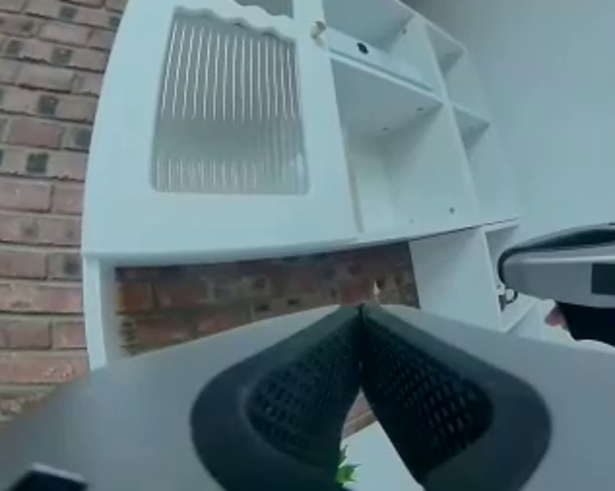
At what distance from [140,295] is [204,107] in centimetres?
43.3

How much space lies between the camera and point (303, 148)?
1.261ft

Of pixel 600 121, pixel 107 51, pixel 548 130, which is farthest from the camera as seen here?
pixel 548 130

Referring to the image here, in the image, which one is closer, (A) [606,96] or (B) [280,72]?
(B) [280,72]

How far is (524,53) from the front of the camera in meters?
0.785

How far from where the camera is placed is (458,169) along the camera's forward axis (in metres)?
0.677

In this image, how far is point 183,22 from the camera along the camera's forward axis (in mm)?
310

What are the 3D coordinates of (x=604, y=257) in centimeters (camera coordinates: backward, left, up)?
(-11.8, -16.3, -1.9)

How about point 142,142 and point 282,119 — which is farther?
point 282,119

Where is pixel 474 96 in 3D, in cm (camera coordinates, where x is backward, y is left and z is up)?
(-86.3, -61.3, 53.1)

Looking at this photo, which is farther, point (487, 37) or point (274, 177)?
point (487, 37)

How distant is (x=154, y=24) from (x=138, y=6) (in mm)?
35

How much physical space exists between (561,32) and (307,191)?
120.2cm

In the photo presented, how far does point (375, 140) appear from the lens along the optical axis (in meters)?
0.865

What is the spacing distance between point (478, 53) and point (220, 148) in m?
1.267

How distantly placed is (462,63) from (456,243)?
72.8 cm

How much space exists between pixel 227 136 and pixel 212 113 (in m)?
0.036

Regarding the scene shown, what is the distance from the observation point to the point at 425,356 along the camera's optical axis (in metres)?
0.077

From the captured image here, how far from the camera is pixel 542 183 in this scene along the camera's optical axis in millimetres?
850

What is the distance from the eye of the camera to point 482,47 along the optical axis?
3.050ft

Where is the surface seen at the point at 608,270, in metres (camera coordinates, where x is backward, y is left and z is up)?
(-0.116, -0.163, -0.027)

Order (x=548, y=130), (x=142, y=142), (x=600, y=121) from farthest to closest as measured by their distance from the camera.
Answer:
(x=548, y=130) > (x=600, y=121) > (x=142, y=142)

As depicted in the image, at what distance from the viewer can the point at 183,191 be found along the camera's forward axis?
315mm
